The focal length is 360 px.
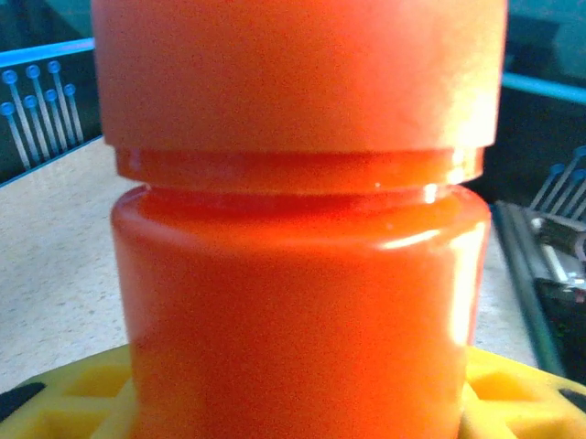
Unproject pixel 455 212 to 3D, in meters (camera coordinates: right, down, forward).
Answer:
(0.023, -0.001, 0.050)

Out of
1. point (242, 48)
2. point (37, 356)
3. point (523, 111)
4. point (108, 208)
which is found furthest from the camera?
point (523, 111)

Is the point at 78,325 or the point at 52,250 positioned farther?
the point at 52,250

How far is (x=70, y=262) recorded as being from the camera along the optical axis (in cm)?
39.9

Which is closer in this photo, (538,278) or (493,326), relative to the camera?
(493,326)

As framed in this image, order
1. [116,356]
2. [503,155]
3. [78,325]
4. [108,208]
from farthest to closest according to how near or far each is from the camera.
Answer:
[503,155] > [108,208] > [78,325] > [116,356]

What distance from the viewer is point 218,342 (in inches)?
1.83

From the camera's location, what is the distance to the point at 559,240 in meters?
0.55

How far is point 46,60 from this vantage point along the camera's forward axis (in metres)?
0.53

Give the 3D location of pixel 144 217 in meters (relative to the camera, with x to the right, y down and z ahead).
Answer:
(-0.021, 0.000, 0.049)

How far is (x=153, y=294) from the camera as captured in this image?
1.90 inches

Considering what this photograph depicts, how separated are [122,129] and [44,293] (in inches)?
15.75

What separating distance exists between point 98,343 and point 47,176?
1.063 ft

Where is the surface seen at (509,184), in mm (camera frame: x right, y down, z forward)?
(389, -62, 635)

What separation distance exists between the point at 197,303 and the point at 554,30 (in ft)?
2.03

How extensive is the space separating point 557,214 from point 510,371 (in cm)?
72.0

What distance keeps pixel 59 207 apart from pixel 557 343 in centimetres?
63.4

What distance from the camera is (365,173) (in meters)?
0.04

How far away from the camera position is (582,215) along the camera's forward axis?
0.62 m

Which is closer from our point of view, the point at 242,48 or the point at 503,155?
the point at 242,48

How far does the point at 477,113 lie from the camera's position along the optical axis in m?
0.05

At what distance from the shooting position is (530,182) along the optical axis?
62.3cm

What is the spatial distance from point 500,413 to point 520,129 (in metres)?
0.66
